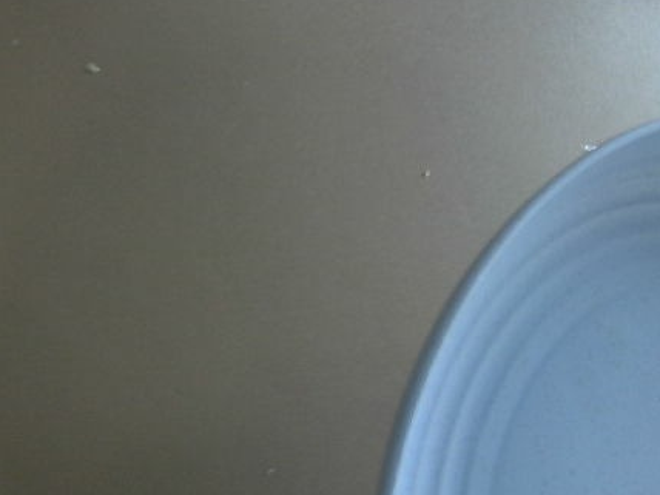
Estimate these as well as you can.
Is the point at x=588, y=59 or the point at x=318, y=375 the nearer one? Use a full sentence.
The nearer to the camera, of the point at x=588, y=59 and the point at x=318, y=375, is the point at x=318, y=375.
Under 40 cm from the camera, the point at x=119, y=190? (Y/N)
Y
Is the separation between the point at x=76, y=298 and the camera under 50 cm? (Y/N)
Y
